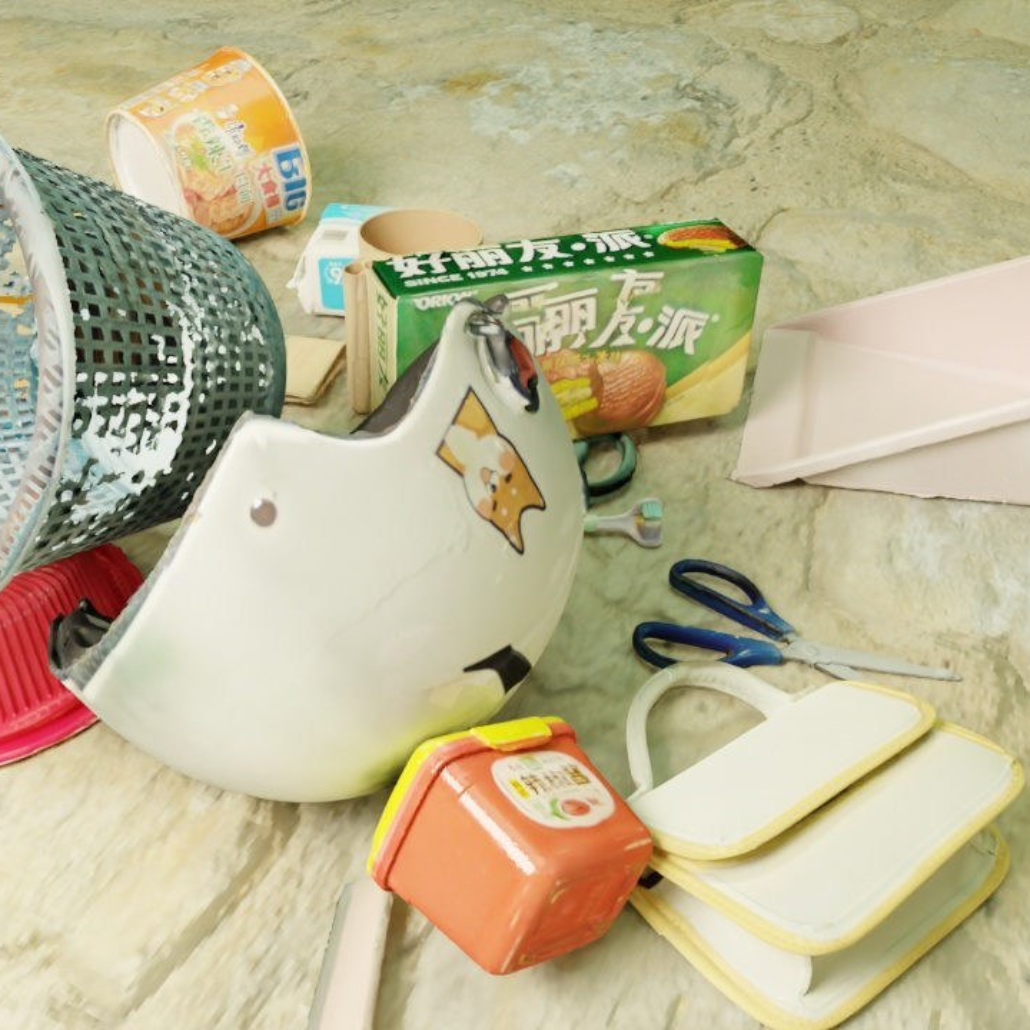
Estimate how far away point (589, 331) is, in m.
0.78
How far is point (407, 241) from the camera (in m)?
0.84
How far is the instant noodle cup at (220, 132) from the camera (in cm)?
105.8
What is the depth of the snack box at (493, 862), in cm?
52.4
